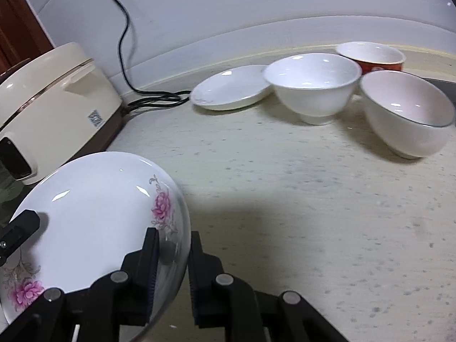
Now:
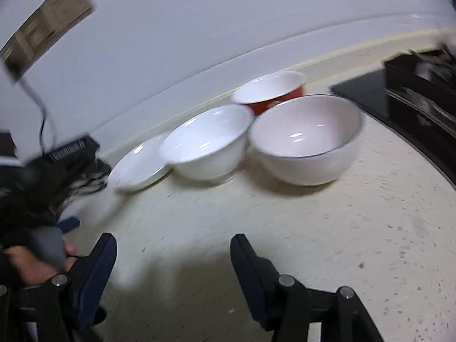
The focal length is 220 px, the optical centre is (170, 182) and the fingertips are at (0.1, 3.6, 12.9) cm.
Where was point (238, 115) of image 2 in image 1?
[345, 65]
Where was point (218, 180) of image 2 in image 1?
[314, 120]
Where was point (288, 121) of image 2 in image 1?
[391, 89]
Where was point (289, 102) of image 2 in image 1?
[395, 72]
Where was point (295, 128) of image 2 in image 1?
[396, 98]
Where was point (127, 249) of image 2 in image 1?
[208, 165]
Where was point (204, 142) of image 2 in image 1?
[305, 81]
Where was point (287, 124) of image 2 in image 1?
[390, 91]
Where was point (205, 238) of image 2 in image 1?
[298, 171]
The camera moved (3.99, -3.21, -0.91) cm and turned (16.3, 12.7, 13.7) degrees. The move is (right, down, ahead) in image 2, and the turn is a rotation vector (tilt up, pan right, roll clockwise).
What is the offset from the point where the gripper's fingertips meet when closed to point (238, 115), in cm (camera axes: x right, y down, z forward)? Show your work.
Match in image 1: (345, 65)
Lens distortion: too large to triangulate
Estimated depth ≈ 23.0 cm
Right of the camera ≈ 7.7 cm
Down from the camera ≈ -7.6 cm
Offset = (right, down, depth) − fingertips = (7.7, -7.6, 23.0) − (0.1, 3.6, 12.9) = (7.6, -11.2, 10.1) cm
Would closing now pinch that exact spot? no
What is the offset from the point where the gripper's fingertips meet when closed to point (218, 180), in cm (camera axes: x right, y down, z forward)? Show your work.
Match in image 1: (314, 120)
Lens distortion: too large to triangulate
Estimated depth ≈ 23.8 cm
Right of the camera = (x − centre x) × depth / focal length = (218 − 170) × 23.8 / 220 = 5.2 cm
Down from the camera = (y − centre y) × depth / focal length = (180 − 182) × 23.8 / 220 = -0.2 cm
Offset = (right, down, depth) − fingertips = (5.2, -0.2, 23.8) − (0.1, 3.6, 12.9) = (5.1, -3.8, 10.9) cm
Would closing now pinch that exact spot? no
